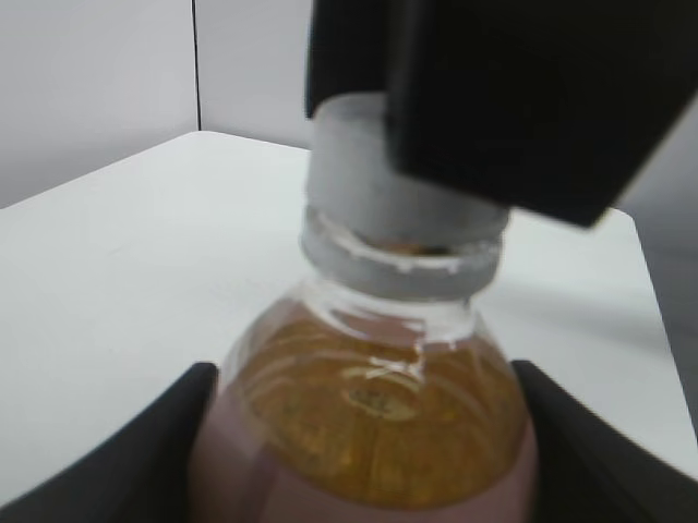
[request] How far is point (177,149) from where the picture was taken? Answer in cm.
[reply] 65.6 centimeters
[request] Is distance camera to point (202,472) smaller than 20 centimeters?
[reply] yes
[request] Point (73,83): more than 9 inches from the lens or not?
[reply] yes
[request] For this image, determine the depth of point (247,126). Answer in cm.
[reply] 72.6 centimeters
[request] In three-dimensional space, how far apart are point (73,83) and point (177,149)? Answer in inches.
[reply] 5.1 inches
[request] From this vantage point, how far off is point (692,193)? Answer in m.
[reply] 0.582 meters
